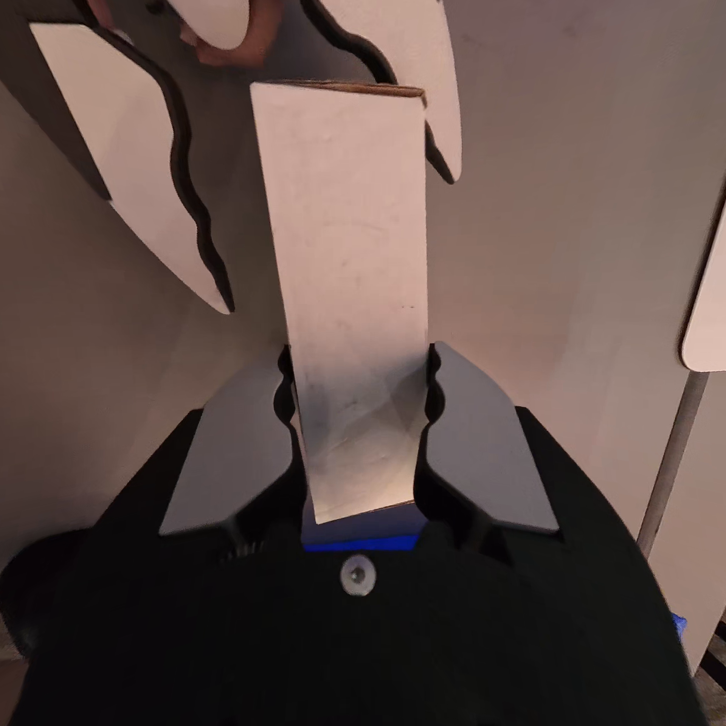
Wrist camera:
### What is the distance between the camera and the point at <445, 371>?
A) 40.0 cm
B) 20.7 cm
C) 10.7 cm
C

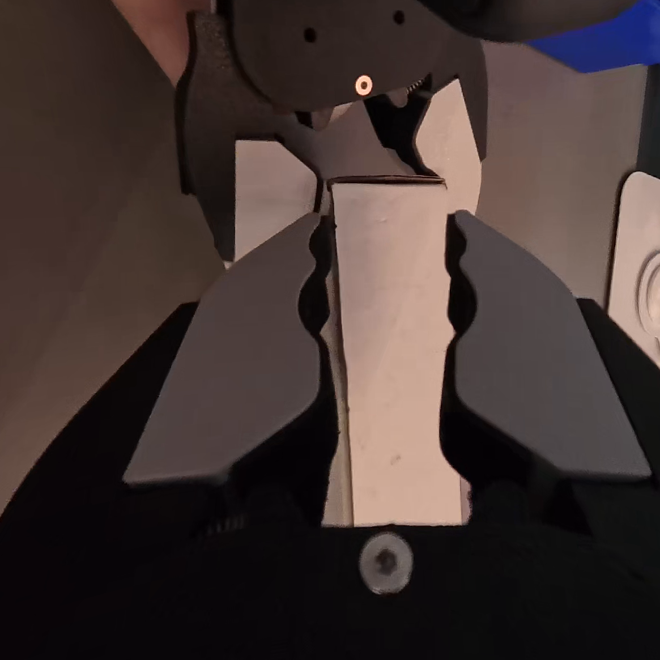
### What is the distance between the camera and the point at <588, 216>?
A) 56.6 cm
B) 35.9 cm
B

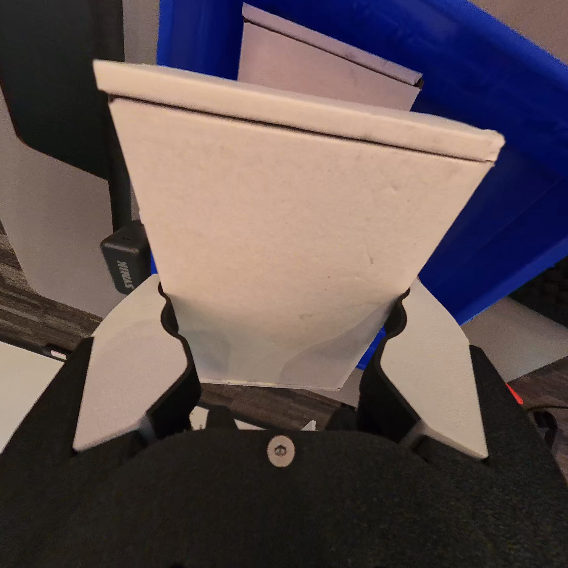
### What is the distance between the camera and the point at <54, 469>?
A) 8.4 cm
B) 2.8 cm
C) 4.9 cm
C

